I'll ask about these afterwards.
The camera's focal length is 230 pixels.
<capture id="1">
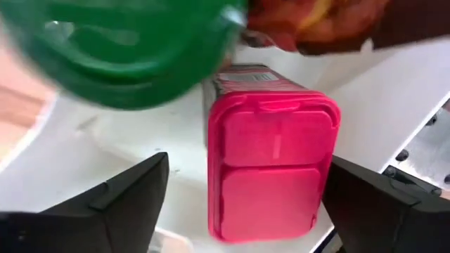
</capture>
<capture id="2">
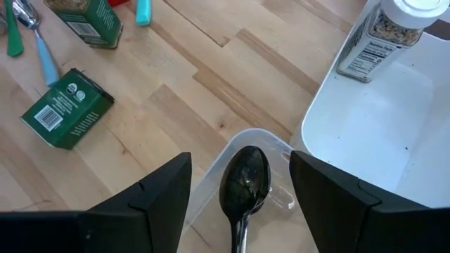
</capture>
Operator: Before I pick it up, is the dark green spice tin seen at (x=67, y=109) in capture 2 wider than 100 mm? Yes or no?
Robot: no
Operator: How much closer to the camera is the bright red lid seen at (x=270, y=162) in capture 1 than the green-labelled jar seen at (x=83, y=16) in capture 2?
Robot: 168 mm
